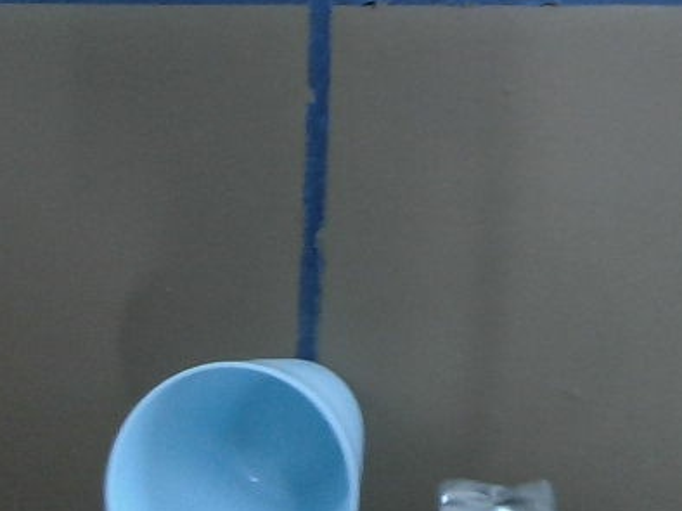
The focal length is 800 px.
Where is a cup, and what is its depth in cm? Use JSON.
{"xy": [234, 468], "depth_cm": 31.6}
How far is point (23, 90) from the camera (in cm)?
34.6
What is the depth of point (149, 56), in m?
0.345
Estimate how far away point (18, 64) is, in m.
0.348
